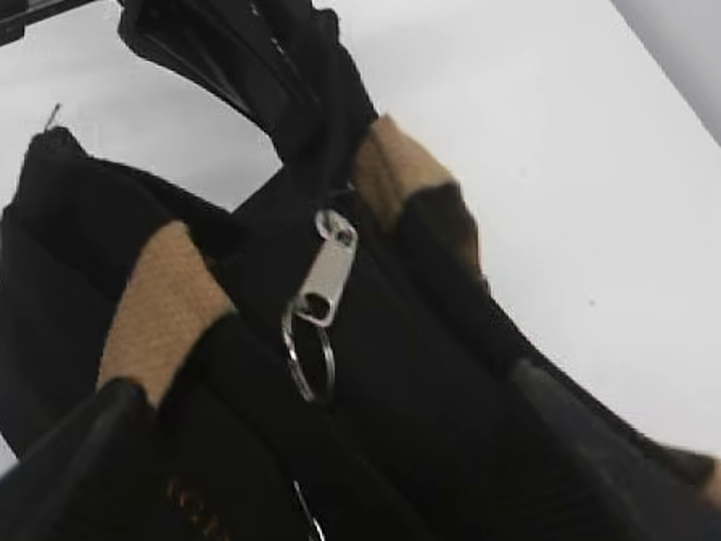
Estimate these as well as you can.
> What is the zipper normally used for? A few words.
Opening and closing fabric
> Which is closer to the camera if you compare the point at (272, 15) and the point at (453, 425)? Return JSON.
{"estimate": "point at (453, 425)"}
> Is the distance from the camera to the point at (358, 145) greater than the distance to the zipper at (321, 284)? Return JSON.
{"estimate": true}
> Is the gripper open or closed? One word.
Open
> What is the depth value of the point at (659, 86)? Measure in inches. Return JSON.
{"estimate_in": 20.0}
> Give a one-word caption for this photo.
Bag
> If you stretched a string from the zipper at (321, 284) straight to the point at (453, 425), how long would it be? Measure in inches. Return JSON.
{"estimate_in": 1.8}
